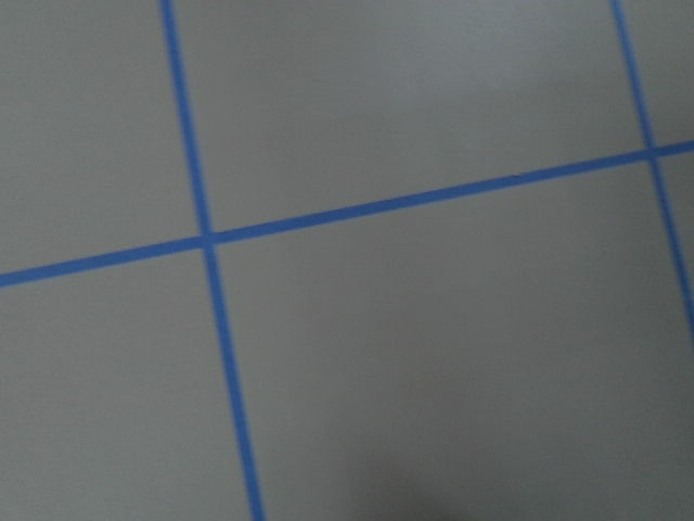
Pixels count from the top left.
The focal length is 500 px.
Report the depth value at the point at <145, 506>.
1) 37 centimeters
2) 76 centimeters
3) 18 centimeters
4) 8 centimeters
1)
Tell me the distance from the viewpoint to the point at <59, 105>.
1) 253 centimeters
2) 70 centimeters
3) 37 centimeters
4) 133 centimeters
3)
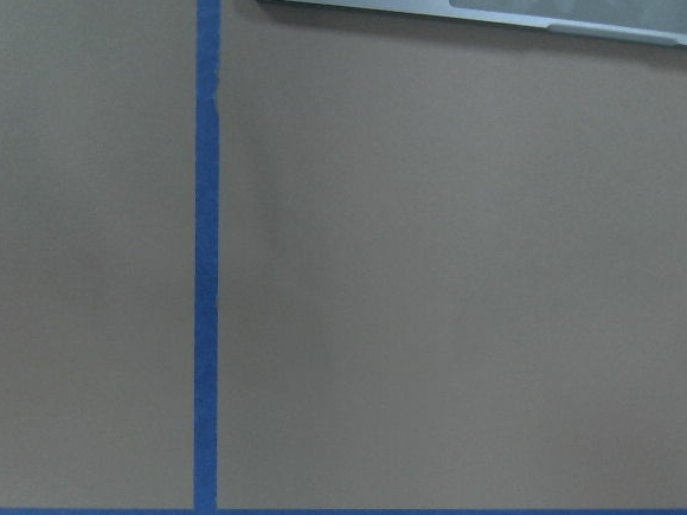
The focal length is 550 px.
Report the depth value at the point at <514, 7>.
1) 23 centimeters
2) 43 centimeters
3) 12 centimeters
4) 7 centimeters
1)
Tell me the distance from the viewpoint to the point at <120, 489>.
1) 2 centimeters
2) 23 centimeters
3) 5 centimeters
4) 11 centimeters
2)
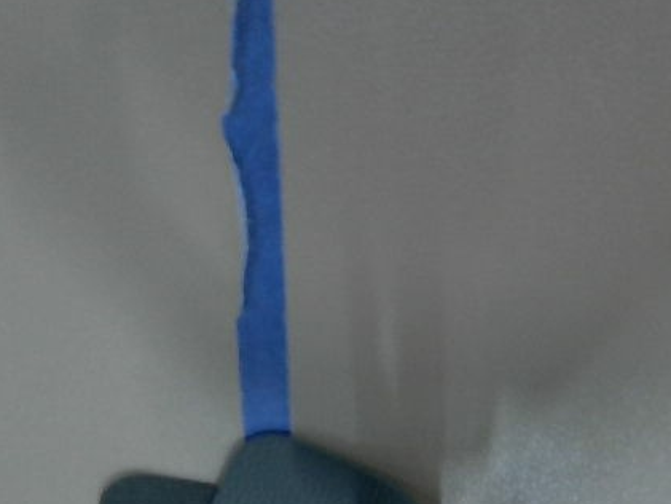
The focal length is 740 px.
Report the depth value at the point at <448, 359>.
1) 6 centimeters
2) 9 centimeters
3) 14 centimeters
3)
Tell me the distance from the viewpoint to the point at <670, 115>.
1) 8 centimeters
2) 3 centimeters
3) 5 centimeters
4) 12 centimeters
4)
